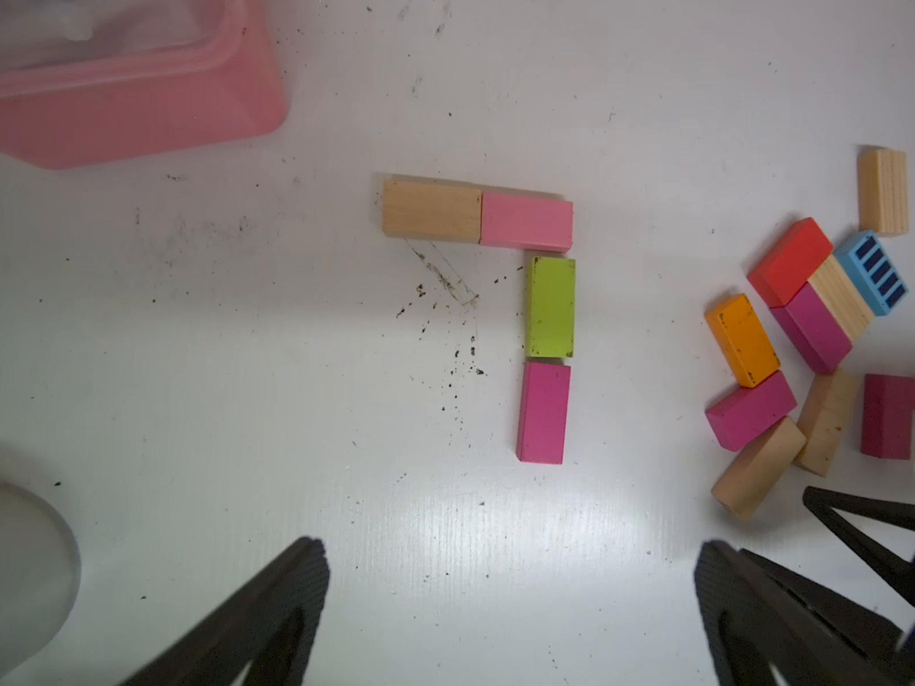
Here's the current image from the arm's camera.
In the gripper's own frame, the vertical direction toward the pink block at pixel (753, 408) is down.
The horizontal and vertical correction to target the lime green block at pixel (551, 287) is 2.4 cm right and 0.7 cm up.
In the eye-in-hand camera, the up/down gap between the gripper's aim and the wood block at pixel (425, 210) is 5.0 cm up.
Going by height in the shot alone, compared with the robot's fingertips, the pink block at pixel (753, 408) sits higher.
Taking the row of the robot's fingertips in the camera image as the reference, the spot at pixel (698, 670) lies below it.
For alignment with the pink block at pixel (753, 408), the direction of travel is right.
